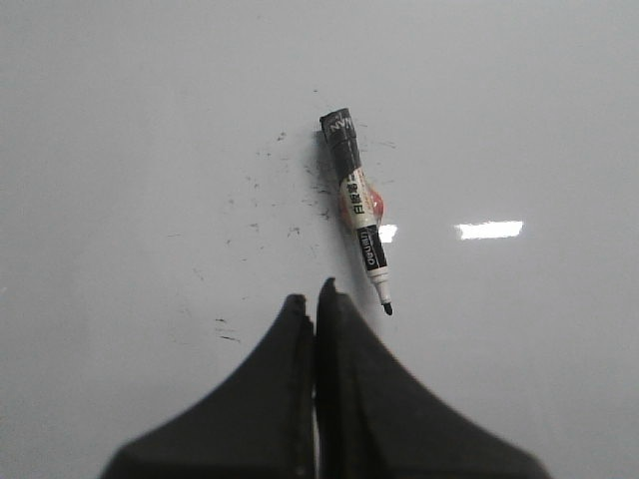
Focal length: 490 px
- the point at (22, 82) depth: 36.1 centimetres
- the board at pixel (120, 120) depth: 35.6 centimetres
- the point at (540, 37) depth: 35.5 centimetres
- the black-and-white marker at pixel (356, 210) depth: 31.9 centimetres
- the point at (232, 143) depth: 35.3 centimetres
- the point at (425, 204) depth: 34.7 centimetres
